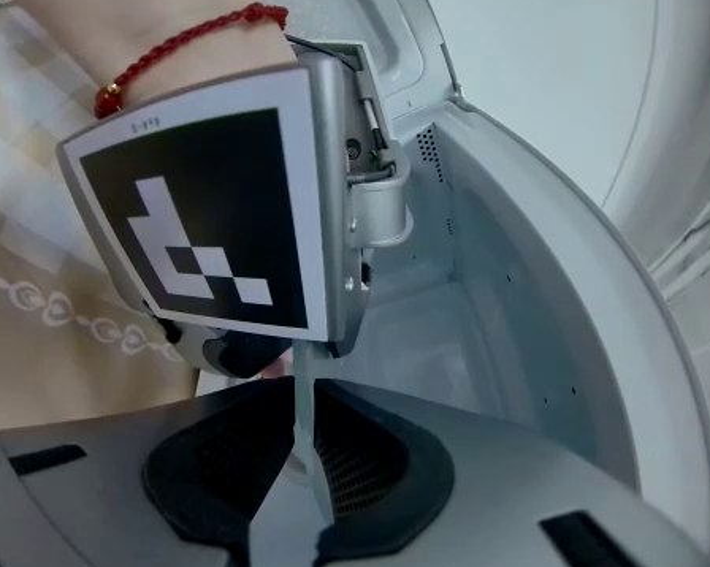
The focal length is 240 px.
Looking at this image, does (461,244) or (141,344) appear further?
(461,244)

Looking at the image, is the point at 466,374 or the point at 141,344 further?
the point at 466,374

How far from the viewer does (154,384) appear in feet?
0.374

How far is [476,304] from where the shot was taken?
319 millimetres

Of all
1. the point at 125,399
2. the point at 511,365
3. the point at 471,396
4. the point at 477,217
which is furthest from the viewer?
the point at 471,396

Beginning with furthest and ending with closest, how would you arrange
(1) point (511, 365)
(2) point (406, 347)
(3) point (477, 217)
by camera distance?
(2) point (406, 347)
(1) point (511, 365)
(3) point (477, 217)

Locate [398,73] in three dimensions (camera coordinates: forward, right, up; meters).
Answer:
(0.143, 0.040, 0.153)

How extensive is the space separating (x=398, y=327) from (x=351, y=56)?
0.347 meters

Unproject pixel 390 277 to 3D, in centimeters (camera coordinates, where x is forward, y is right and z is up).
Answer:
(36.8, 5.4, 0.8)

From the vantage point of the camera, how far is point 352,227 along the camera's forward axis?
103mm

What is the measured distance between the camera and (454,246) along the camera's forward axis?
0.977 ft

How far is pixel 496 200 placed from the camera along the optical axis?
12.6cm

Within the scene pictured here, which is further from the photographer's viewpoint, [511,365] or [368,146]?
[511,365]

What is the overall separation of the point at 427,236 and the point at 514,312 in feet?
0.433

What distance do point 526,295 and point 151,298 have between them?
235 millimetres

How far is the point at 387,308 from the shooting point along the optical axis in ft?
1.309

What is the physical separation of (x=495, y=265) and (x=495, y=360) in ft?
0.434

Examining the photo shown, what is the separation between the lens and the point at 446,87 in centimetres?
15.1

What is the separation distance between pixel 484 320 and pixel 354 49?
12.45 inches

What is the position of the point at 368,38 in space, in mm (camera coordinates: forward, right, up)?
(124, 19, 173)

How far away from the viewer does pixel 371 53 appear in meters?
0.132

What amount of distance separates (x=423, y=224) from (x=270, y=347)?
222 mm

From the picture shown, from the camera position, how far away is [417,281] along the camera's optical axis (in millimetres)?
368
